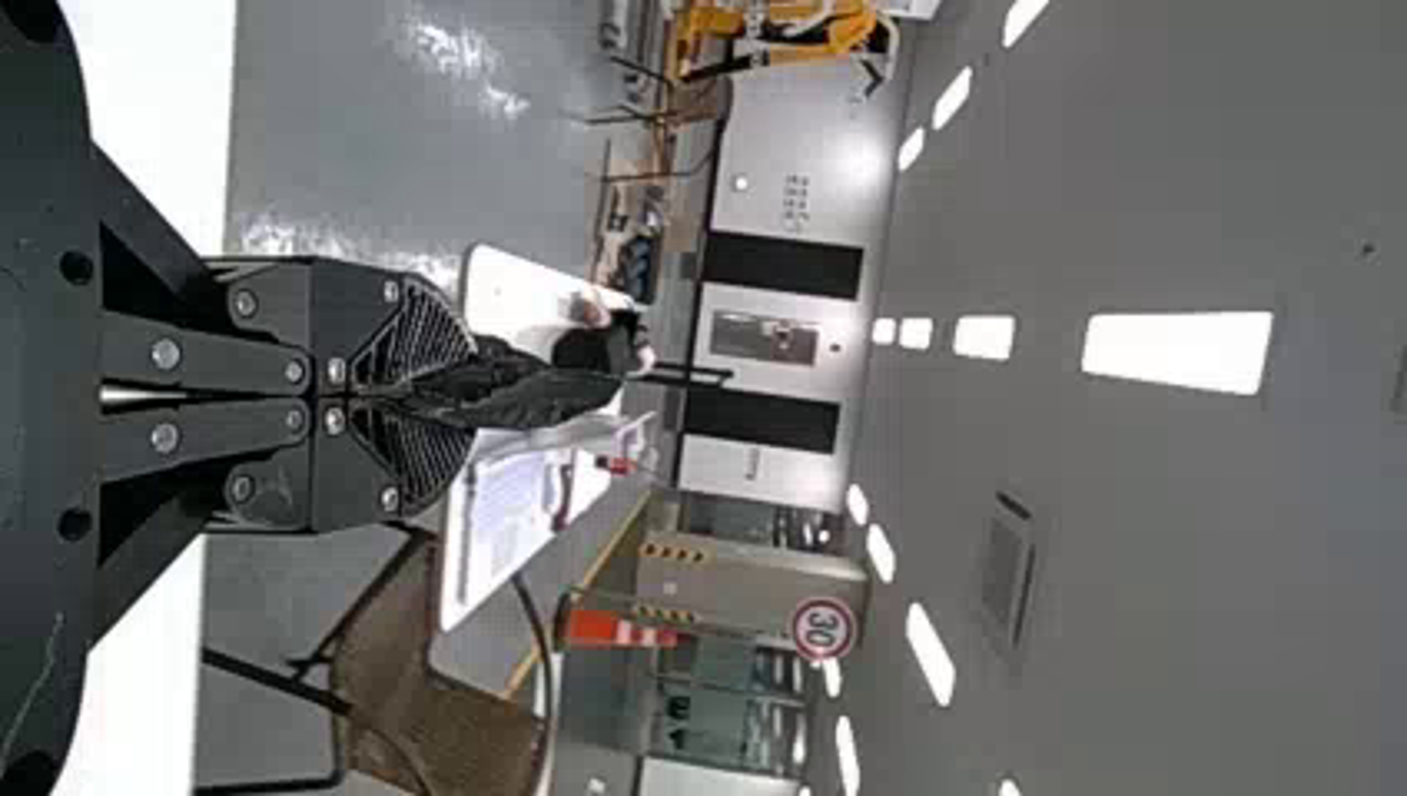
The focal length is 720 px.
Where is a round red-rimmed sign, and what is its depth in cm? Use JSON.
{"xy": [824, 621], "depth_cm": 510.8}
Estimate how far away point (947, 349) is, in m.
5.93
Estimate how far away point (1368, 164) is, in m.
1.96
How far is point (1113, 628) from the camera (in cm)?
289.8
